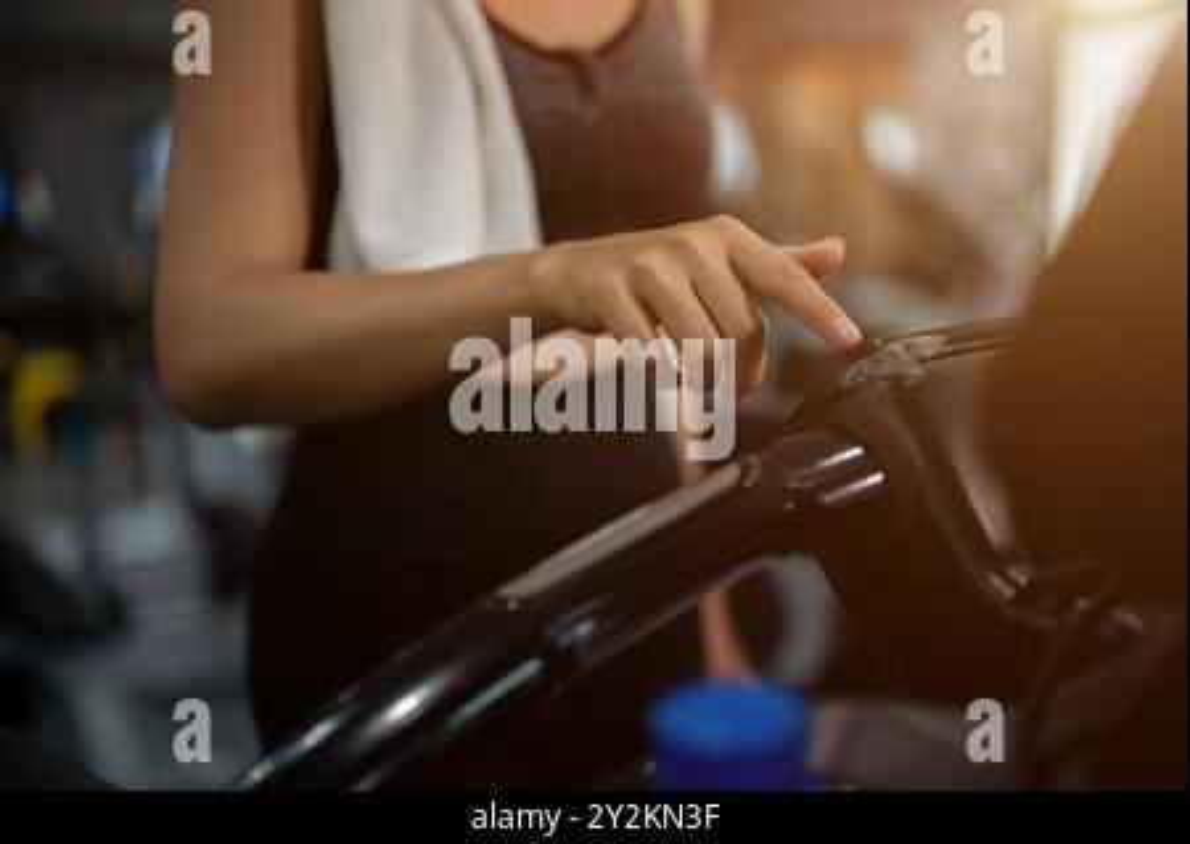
The blue water bottle @ (x=731, y=739) lies at roughly 93.8 cm from the camera.
The z-distance from the camera to pixel (x=540, y=265) is 65.5 cm.
Measured from the camera, pixel (x=612, y=107) sits behind pixel (x=1003, y=514) by 17.5 cm.
The camera sees pixel (x=368, y=257) at a depth of 78.8 cm.
The distance from the blue water bottle @ (x=731, y=739) to pixel (x=368, y=257) is 29.0 cm.
